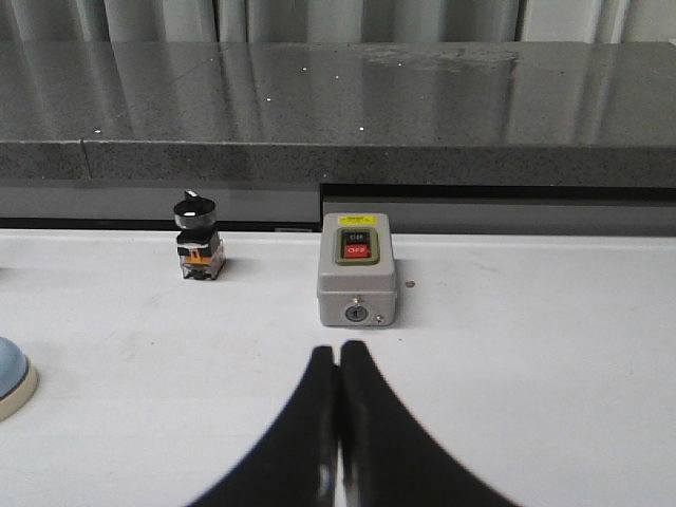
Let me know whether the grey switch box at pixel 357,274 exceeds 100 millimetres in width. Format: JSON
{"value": false}
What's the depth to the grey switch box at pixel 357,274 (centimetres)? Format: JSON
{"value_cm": 37.1}
